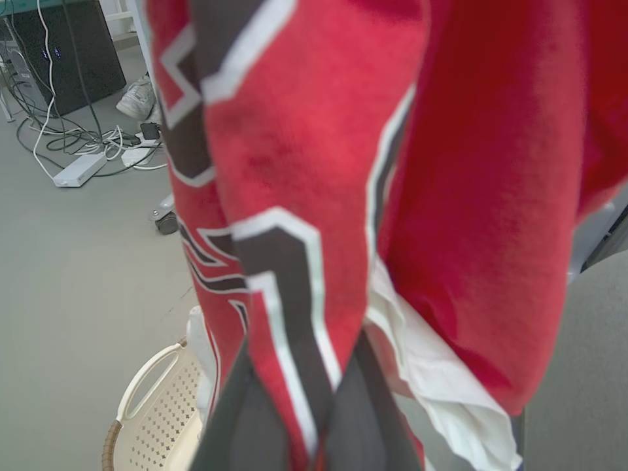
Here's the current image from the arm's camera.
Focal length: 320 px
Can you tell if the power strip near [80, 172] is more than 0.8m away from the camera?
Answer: yes
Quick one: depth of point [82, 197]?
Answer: The depth is 1.006m.
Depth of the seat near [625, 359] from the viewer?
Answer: Approximately 0.280m.
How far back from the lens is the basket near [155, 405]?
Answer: 0.431m or so.
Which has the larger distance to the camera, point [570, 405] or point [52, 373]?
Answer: Probably point [52, 373].
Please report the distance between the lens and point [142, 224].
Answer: The camera is 0.904m from point [142, 224].
